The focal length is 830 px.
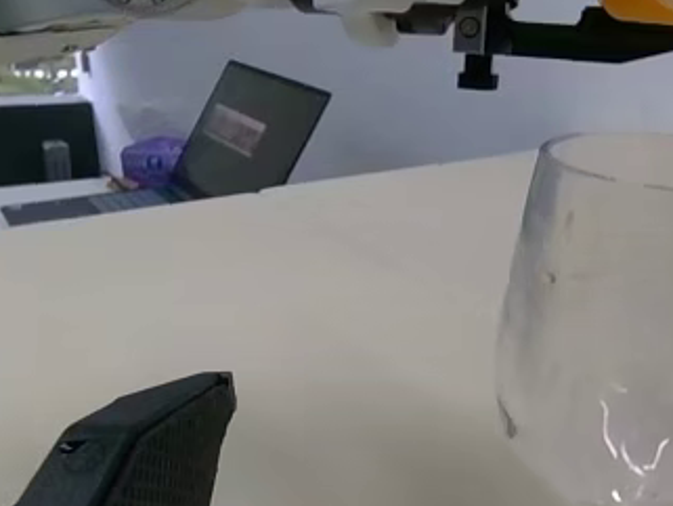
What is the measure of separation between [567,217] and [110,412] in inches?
4.20

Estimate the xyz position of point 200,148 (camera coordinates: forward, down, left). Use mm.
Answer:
(1251, -151, 195)

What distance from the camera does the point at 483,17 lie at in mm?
242

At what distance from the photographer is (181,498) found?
0.09 m

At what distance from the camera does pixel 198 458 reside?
3.61 inches

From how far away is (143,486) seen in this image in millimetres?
76

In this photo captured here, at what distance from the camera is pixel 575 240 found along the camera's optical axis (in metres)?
0.16

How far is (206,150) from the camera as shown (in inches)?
48.36

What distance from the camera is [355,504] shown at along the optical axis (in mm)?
344

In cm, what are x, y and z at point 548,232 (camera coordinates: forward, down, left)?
(16.8, -0.4, -4.4)

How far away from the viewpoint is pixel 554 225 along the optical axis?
16.6cm

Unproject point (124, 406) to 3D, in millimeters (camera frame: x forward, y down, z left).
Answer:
(87, 16, 22)

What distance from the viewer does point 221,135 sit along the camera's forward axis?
121.3 cm
